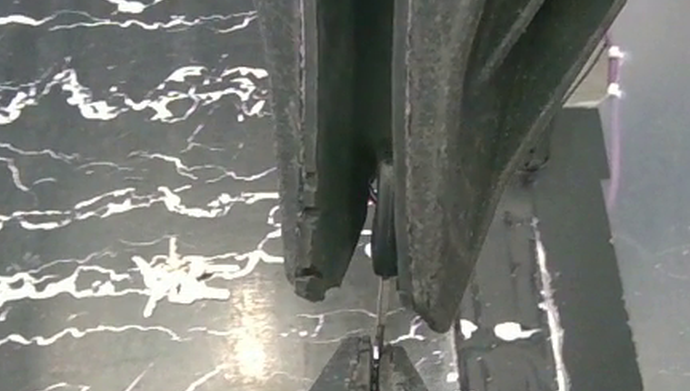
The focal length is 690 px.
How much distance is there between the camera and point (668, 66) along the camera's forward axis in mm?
566

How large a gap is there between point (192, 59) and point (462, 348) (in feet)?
1.06

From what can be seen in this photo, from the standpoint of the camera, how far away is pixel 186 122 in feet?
1.84

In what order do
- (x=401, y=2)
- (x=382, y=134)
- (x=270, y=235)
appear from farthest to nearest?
(x=270, y=235) > (x=382, y=134) > (x=401, y=2)

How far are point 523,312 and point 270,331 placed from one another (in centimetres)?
17.7

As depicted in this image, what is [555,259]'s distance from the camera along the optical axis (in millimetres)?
490

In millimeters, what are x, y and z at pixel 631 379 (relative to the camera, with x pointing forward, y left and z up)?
(445, -194, -124)

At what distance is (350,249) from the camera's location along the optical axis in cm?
12.2

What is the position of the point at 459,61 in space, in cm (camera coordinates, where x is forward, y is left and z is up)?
(9.6, -1.6, 1.8)

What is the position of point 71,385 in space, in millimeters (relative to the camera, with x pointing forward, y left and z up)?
(465, 185, -129)

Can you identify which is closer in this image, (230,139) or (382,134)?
(382,134)

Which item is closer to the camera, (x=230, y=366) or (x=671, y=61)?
(x=230, y=366)

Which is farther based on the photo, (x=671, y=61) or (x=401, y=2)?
(x=671, y=61)

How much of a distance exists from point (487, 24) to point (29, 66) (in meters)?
0.57

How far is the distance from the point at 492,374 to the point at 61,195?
0.34m

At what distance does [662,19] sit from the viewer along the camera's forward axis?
0.59m

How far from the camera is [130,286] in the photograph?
498 millimetres

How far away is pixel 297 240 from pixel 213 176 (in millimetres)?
436

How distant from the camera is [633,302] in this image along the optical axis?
18.52 inches

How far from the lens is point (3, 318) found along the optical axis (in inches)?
19.33

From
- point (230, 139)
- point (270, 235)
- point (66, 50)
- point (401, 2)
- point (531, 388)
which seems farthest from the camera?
point (66, 50)

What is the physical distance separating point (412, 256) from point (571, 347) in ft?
1.29

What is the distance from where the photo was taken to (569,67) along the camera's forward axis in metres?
0.13
